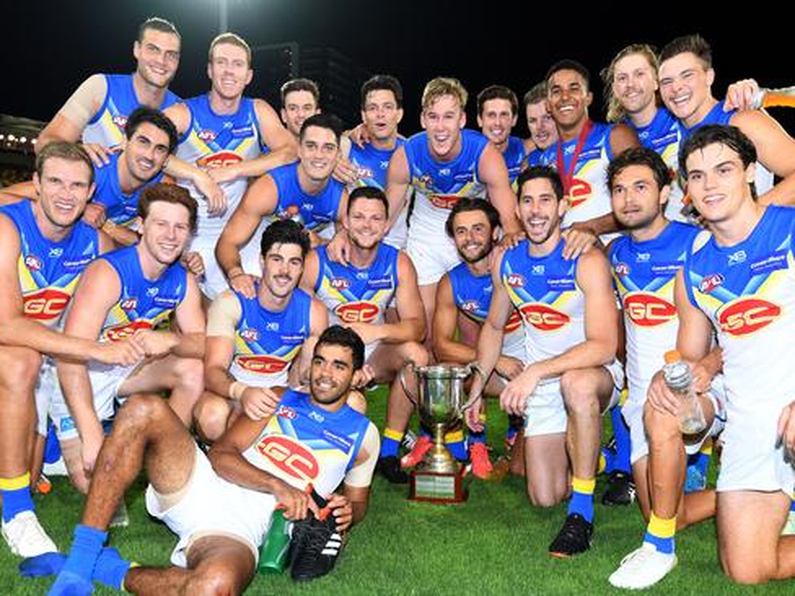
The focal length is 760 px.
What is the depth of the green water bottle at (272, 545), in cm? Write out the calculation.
Edge pixels: (280, 510), (271, 573)
Real size ≈ 29.7 cm
Apparent size = sqrt((280 - 271)^2 + (573 - 510)^2) = 64 px
Depth = focal length * real size / apparent size = 760 * 29.7 / 64 = 352.7 cm
